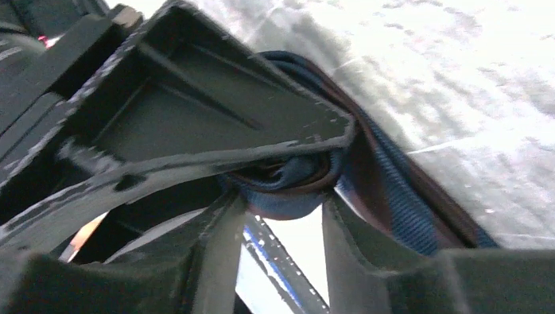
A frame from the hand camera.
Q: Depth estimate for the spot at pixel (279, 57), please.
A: 154 millimeters.
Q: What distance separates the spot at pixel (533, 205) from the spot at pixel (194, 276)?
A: 94 millimeters.
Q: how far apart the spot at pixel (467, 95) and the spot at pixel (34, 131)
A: 120 millimeters.
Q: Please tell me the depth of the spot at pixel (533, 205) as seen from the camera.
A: 95 millimeters.
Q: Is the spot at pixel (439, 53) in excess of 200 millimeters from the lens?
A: No.
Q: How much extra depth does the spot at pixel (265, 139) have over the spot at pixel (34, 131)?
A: 22 millimeters.
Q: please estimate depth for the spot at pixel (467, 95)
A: 94 millimeters.
